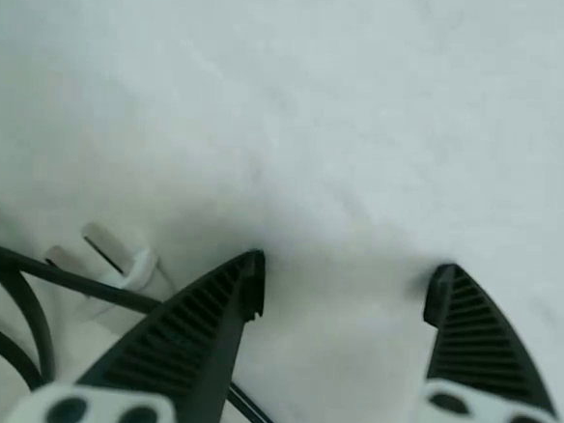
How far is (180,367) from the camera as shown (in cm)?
8.8

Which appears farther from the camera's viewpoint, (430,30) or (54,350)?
(54,350)

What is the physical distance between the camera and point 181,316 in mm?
104

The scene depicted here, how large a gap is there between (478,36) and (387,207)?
0.056 m

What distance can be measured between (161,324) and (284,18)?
8.9 centimetres

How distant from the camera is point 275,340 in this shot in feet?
0.552

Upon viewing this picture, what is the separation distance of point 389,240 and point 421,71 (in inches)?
2.18

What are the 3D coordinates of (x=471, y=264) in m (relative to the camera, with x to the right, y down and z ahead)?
(0.064, 0.018, 0.151)

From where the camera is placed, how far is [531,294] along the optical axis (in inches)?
6.07

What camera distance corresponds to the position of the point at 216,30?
12.7cm

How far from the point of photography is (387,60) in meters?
0.128

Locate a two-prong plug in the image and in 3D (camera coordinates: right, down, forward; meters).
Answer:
(106, 253), at (-0.057, 0.014, 0.143)

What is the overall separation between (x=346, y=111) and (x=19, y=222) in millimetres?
119

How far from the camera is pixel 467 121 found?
0.133 metres

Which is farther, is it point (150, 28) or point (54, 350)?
point (54, 350)

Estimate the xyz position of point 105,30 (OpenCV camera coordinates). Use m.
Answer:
(-0.052, -0.053, 0.128)

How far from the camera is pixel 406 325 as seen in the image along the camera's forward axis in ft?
0.533
